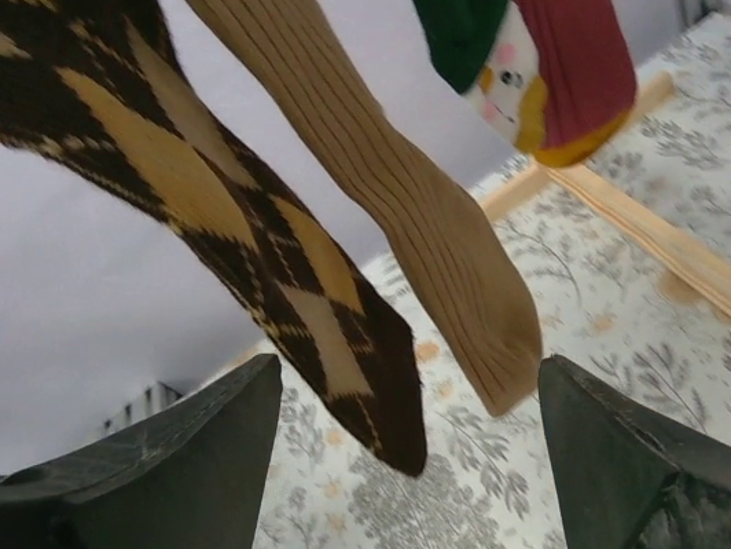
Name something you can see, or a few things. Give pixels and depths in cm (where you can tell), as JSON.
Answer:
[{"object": "tan ribbed sock", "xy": [415, 220], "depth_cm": 15.8}, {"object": "argyle sock", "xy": [237, 220]}]

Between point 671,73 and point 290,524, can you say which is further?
point 671,73

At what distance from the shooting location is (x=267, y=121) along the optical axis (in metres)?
0.567

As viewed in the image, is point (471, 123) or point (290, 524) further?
point (471, 123)

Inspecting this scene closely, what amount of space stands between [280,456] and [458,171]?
34.6 centimetres

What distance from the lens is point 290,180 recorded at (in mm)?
602

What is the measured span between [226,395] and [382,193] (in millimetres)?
66

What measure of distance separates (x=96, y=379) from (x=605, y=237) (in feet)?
1.786

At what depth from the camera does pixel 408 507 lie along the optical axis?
1.372 ft

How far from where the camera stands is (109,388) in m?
0.677

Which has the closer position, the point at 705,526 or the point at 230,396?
the point at 705,526

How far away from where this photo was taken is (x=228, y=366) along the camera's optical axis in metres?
0.670

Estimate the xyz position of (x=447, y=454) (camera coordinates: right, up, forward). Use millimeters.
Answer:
(60, -132, 428)

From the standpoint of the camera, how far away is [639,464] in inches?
3.16

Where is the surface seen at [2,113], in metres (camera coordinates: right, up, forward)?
(-0.055, 0.024, 0.094)

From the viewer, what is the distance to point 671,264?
40.9 cm

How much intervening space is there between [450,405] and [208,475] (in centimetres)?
37.3

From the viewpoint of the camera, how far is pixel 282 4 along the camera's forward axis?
0.425ft
